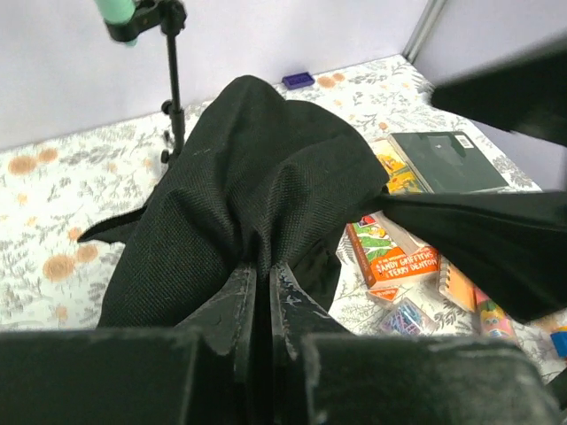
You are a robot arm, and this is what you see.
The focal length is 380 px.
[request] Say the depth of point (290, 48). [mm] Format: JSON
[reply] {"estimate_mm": 755}
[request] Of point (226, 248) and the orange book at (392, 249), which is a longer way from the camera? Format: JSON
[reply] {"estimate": "orange book at (392, 249)"}
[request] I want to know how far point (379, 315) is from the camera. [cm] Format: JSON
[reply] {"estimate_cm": 56.5}
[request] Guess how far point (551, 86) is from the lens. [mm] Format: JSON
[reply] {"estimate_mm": 184}
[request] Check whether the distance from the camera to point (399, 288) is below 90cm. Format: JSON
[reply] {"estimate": true}
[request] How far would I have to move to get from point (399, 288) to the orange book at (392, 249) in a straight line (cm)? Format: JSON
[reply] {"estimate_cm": 6.1}
